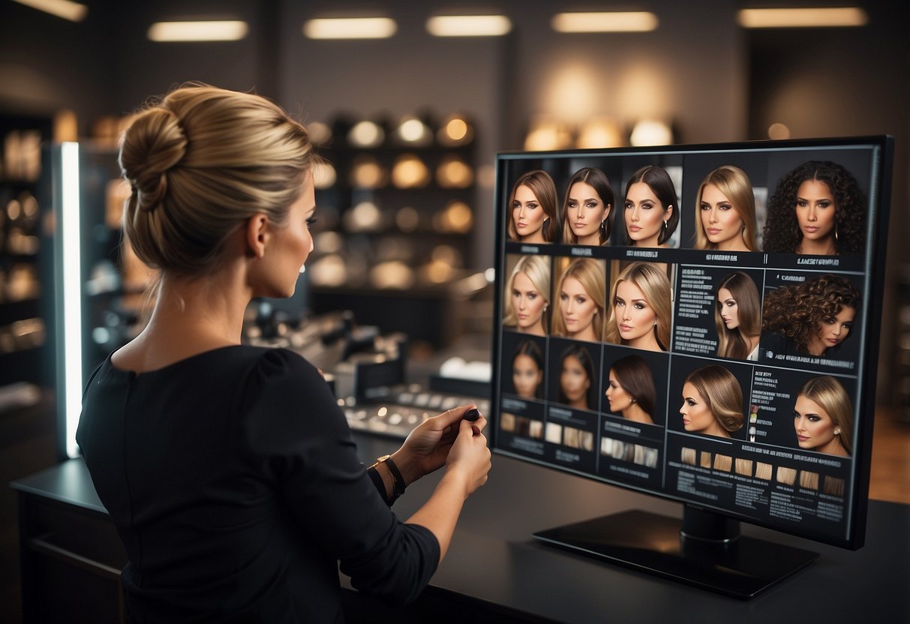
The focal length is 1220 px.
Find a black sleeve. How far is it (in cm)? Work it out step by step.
Position in the image: (330, 480)
Opposite edges: (256, 367), (410, 598)
Size in pixels = √((410 − 256)² + (598 − 367)²) = 278 px
Actual size ≈ 29.7 cm
Distance from the camera = focal length × actual size / size in pixels = 1220 × 29.7 / 278 = 130.3 cm
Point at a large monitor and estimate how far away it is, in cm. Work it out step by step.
Position in the image: (695, 344)
Opposite edges: (662, 148), (738, 595)
Size in pixels = √((738 − 662)² + (595 − 148)²) = 453 px
Actual size ≈ 56.6 cm
Distance from the camera = focal length × actual size / size in pixels = 1220 × 56.6 / 453 = 152.4 cm
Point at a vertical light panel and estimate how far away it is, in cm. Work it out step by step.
Position in the image: (70, 290)
Opposite edges: (70, 143), (73, 457)
Size in pixels = √((73 − 70)² + (457 − 143)²) = 314 px
Actual size ≈ 53.4 cm
Distance from the camera = focal length × actual size / size in pixels = 1220 × 53.4 / 314 = 207.5 cm
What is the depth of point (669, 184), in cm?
153.0
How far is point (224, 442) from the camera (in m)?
1.29
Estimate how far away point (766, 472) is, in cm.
146.3
